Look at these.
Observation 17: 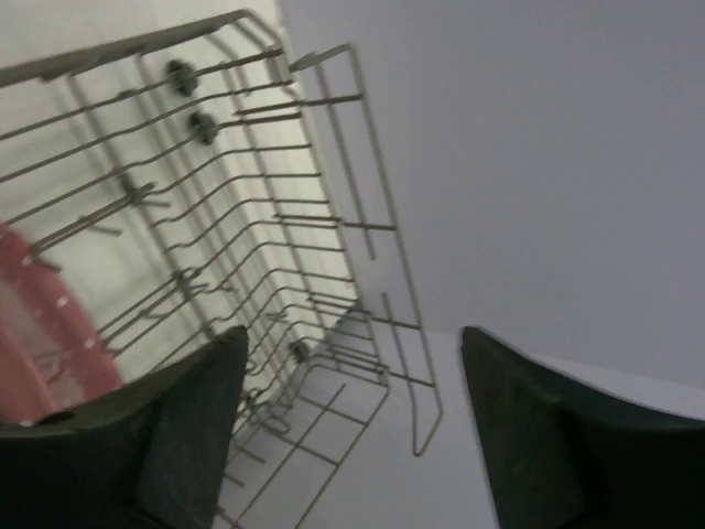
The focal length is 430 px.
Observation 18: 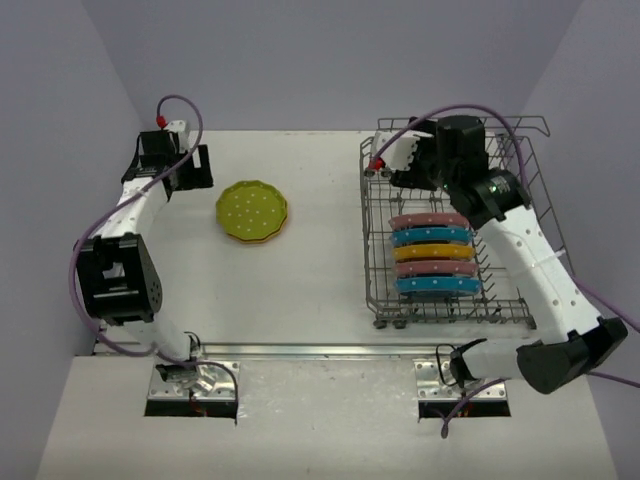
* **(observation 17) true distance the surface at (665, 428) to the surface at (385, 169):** 56.5 centimeters
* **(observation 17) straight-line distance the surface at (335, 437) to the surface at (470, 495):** 17.4 centimeters
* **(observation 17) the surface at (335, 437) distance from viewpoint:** 55.0 centimeters
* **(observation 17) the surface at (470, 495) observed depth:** 49.4 centimeters
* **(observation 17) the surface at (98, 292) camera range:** 40.9 centimeters
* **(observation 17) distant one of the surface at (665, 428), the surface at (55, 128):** the surface at (55, 128)
